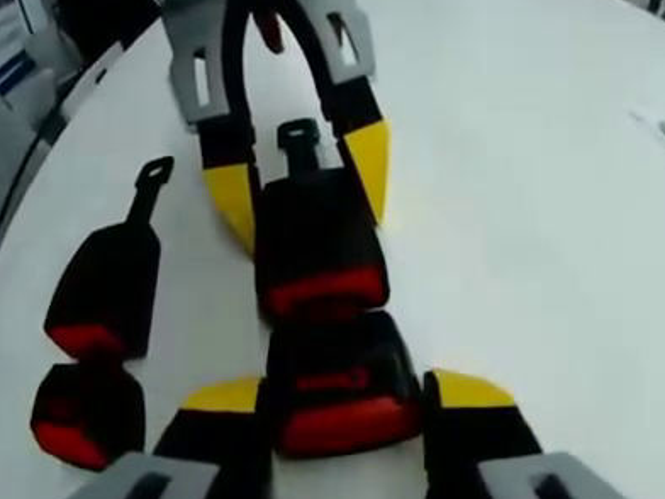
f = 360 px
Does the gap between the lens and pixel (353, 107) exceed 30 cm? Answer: No
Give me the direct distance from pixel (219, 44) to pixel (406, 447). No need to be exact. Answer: 18 cm
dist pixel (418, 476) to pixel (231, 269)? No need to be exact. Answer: 13 cm
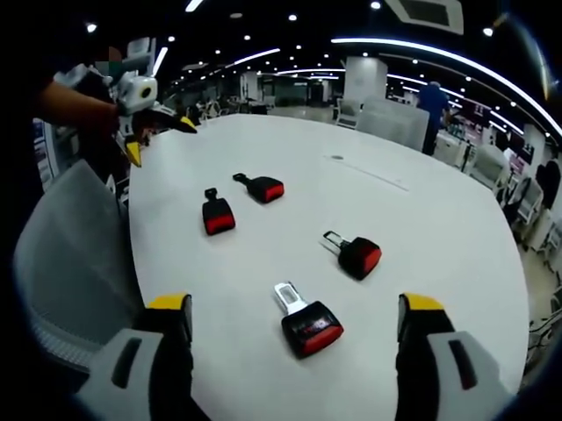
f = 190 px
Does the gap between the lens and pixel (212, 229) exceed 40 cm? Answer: No
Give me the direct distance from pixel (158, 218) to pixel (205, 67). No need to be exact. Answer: 737 cm
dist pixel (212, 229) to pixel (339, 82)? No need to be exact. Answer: 658 cm
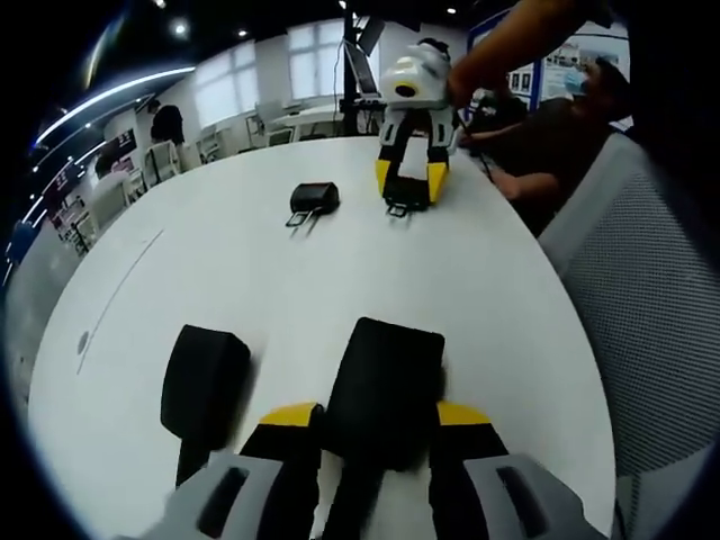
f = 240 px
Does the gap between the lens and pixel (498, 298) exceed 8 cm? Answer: Yes
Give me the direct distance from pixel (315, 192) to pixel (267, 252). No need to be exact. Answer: 9 cm
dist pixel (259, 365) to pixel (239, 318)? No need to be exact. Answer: 5 cm
